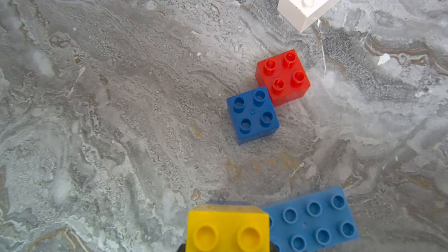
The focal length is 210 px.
Looking at the red square brick at <283, 77> and the yellow lego brick at <227, 243>, the one further back is the red square brick.
The estimated width of the blue square brick at <253, 114> is 1.3 inches.
Measured point to point, the yellow lego brick at <227, 243> and the blue square brick at <253, 114> are 3.8 inches apart.
Of the blue oblong brick at <313, 224> and the grey marble counter at <70, 114>, the shallower in depth is the blue oblong brick.
